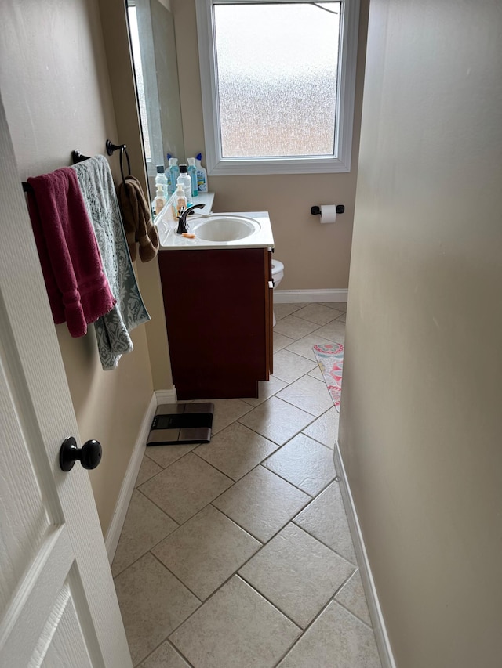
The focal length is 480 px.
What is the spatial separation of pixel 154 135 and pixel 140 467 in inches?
65.5

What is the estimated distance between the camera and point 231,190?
11.4ft

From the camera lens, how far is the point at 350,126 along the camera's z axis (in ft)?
10.9

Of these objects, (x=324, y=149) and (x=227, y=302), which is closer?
(x=227, y=302)

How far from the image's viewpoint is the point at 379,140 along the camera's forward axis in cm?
137

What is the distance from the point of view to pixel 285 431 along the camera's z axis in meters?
2.46

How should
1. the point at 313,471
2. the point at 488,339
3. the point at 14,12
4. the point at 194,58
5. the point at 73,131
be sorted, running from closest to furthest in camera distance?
the point at 488,339
the point at 14,12
the point at 73,131
the point at 313,471
the point at 194,58

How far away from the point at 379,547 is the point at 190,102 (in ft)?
9.44

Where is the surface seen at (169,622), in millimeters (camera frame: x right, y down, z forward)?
(-268, 942, 1582)

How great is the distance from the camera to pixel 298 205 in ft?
11.6

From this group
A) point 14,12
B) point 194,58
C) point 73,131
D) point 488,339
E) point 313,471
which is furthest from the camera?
point 194,58

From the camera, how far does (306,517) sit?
1959mm

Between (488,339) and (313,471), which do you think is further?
(313,471)

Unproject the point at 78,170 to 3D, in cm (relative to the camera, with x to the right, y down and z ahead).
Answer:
(-52, -49, 144)

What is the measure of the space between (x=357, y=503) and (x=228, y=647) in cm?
65

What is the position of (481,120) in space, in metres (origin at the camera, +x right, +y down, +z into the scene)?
(0.37, -0.35, 0.79)

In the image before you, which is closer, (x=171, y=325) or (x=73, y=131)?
(x=73, y=131)

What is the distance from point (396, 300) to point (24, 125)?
1.05 meters

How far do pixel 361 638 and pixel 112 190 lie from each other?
5.61ft

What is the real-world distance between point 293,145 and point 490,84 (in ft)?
9.28

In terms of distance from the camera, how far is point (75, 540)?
0.92 metres

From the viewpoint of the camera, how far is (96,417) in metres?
1.69

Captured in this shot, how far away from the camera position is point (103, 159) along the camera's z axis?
1673mm
